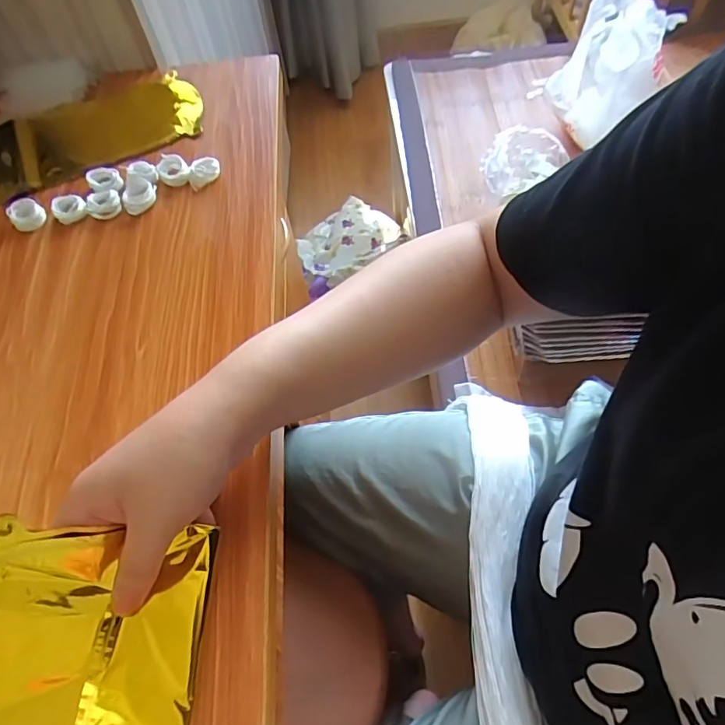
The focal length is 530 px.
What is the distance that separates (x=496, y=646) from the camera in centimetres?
44.4

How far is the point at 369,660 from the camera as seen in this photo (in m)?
0.549

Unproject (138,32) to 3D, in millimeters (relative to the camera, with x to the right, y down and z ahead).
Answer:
(-238, -351, 570)

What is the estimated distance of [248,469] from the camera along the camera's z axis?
325 mm

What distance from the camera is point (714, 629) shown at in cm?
24.8

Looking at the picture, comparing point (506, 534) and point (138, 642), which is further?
point (506, 534)

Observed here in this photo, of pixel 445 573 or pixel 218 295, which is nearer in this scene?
pixel 218 295

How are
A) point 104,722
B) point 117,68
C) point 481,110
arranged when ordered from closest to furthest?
point 104,722
point 117,68
point 481,110

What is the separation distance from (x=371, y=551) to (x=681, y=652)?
330mm

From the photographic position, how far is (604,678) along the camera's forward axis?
34.1 centimetres

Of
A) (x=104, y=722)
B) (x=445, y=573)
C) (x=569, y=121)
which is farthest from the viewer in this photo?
(x=569, y=121)

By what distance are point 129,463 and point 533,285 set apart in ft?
0.871

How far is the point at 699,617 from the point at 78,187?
57.8 cm

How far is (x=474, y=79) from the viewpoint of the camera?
1.102m

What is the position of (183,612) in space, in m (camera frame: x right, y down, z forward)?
(-0.097, 0.137, 0.283)

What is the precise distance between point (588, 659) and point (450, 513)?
18.4 centimetres

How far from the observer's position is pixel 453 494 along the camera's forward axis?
517mm

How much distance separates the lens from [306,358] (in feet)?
1.003

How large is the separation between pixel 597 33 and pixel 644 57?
8.3 cm

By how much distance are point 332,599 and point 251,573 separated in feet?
0.978

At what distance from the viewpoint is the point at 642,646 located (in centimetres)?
32.9

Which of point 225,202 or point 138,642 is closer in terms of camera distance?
point 138,642

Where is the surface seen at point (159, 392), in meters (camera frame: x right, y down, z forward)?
(-0.146, 0.022, 0.378)
